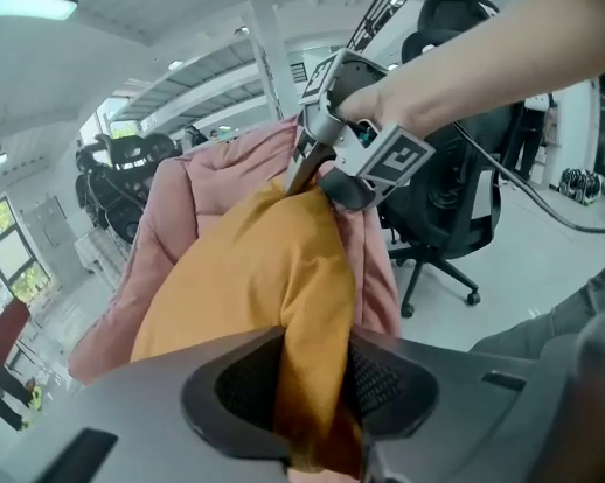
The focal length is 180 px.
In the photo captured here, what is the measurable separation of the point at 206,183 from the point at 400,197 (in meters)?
0.676

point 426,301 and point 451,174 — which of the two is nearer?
point 451,174

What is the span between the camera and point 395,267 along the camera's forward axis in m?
0.995

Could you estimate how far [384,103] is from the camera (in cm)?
11.3

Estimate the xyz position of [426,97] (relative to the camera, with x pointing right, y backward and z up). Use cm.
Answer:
(8.9, -8.8, 10.4)

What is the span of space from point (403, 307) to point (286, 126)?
86.3 centimetres

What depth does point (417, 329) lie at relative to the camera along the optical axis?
0.702 metres

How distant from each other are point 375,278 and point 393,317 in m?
0.054

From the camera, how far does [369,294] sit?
0.210m

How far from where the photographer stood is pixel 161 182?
18.17 inches

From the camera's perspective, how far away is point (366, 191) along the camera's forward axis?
0.622 feet

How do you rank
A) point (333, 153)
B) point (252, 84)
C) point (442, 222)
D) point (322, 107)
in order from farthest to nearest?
point (252, 84) > point (442, 222) > point (333, 153) > point (322, 107)

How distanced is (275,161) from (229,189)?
0.151 metres

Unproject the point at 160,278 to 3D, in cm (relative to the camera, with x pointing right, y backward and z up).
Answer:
(-38.8, -40.3, -10.2)

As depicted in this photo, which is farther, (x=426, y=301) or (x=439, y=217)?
(x=426, y=301)

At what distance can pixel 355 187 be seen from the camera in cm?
20.0

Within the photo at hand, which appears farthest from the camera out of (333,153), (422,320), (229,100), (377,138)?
(229,100)

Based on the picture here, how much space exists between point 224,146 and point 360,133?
45.7 centimetres

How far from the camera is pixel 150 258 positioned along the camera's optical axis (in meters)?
0.406

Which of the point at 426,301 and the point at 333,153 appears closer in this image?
the point at 333,153

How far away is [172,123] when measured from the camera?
1.420 m

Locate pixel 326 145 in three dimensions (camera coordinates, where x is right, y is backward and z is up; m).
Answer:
(0.025, -0.170, 0.102)

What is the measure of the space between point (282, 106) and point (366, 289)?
6.946 ft
